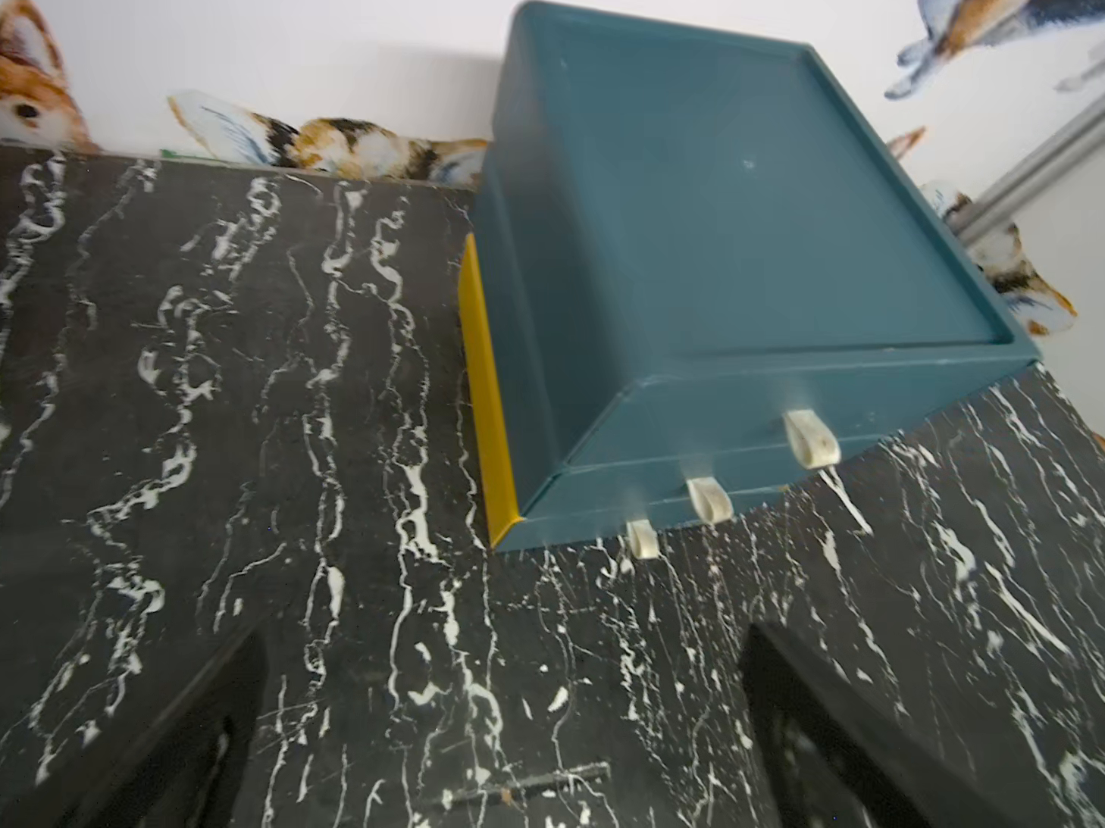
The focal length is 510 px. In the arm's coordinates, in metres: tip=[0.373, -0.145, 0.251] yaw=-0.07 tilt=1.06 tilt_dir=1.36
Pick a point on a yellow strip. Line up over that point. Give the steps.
Yellow strip: at (500, 495)
Going straight down, the gripper lands at: (410, 695)
Gap right in the picture ≈ 0.040 m
Gap up in the picture ≈ 0.093 m
Picture right, in the arm's axes = (cos(yaw), sin(yaw)) = (cos(-0.07), sin(-0.07)) = (0.998, -0.070)
Picture up, in the arm's axes = (-sin(yaw), cos(yaw)) = (0.070, 0.998)
Move = gap right · picture right + gap up · picture up = 0.040 · (0.998, -0.070) + 0.093 · (0.070, 0.998) = (0.046, 0.090) m
Goal = tip + move = (0.373, -0.145) + (0.046, 0.090) = (0.419, -0.055) m
Length of the move = √(0.046² + 0.090²) = 0.101 m
Lined up already (within 0.02 m)? 0.101 ≥ 0.02, so no
